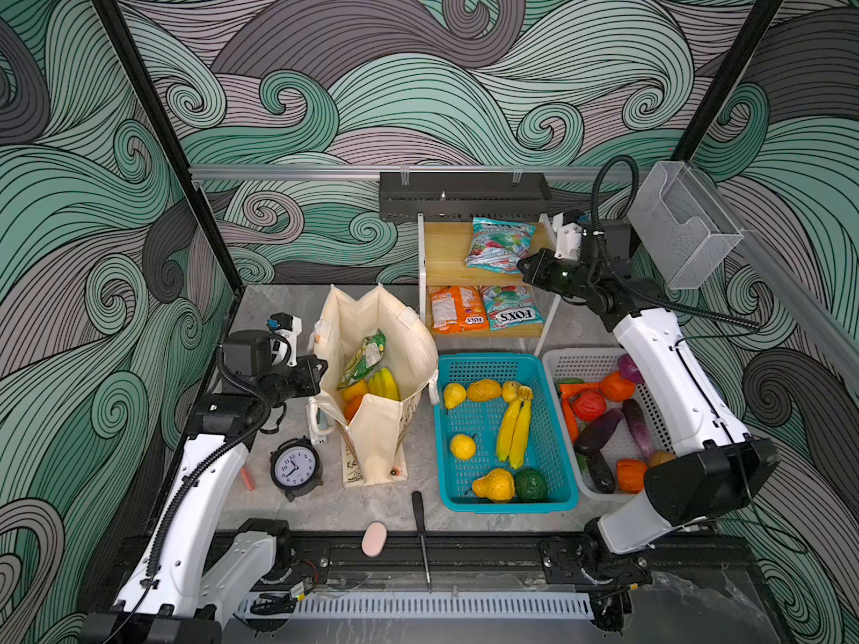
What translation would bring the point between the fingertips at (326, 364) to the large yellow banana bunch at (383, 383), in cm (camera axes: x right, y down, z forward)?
10.2, 6.6, 16.8
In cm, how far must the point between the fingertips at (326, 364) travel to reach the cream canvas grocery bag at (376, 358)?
21.3
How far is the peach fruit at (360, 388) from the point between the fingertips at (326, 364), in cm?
20.2
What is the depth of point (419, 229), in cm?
85.1
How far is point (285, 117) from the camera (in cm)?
89.0
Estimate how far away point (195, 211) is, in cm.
103.0
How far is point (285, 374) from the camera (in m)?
0.636
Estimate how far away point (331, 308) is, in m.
0.812
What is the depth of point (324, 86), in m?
0.834
